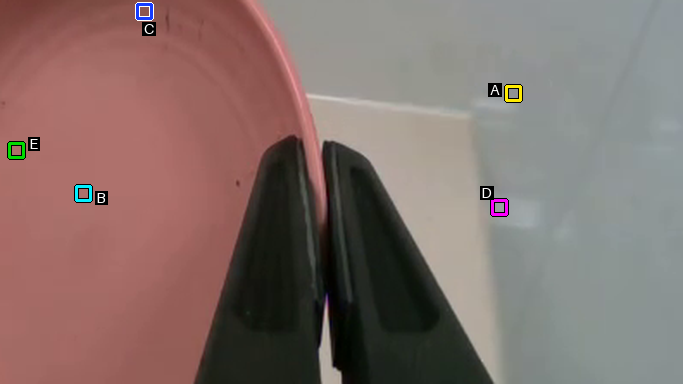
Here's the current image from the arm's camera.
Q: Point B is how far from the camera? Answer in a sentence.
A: That's 16.0 cm.
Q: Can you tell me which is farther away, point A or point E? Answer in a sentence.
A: Point A, it's more distant.
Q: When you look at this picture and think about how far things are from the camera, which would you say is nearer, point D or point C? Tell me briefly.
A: Point C, it seems.
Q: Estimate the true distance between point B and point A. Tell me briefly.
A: 63.9 cm or so.
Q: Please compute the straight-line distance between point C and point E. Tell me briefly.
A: About 6.3 cm, straight-line.
